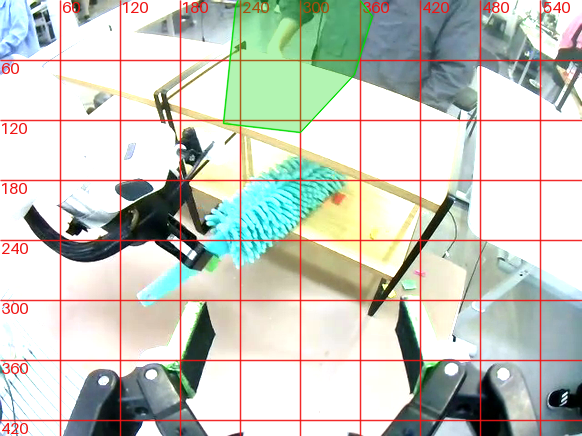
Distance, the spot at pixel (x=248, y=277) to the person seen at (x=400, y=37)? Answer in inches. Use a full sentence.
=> The segment joining the spot at pixel (x=248, y=277) and the person seen at (x=400, y=37) has a length of 26.0 inches.
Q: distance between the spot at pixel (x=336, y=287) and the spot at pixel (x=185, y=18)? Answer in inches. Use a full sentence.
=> Taking depth into account, the spot at pixel (x=336, y=287) and the spot at pixel (x=185, y=18) are 142.5 inches apart.
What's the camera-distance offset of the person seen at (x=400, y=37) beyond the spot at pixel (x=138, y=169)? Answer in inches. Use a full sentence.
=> The range offset of the person seen at (x=400, y=37) beyond the spot at pixel (x=138, y=169) is 17.1 inches.
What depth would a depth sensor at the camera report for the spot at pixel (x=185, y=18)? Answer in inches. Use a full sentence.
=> The range from the camera to the spot at pixel (x=185, y=18) is 119.3 inches.
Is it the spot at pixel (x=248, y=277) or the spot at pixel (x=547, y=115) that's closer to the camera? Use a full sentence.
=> Comparing the spot at pixel (x=248, y=277) with the spot at pixel (x=547, y=115), the nearer to the camera is the spot at pixel (x=248, y=277).
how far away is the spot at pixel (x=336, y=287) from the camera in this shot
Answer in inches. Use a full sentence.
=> The spot at pixel (x=336, y=287) lies at roughly 25.7 inches from the camera.
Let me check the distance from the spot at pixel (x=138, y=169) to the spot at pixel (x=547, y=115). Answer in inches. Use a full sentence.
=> Measured in 3D, the distance from the spot at pixel (x=138, y=169) to the spot at pixel (x=547, y=115) is 67.9 inches.
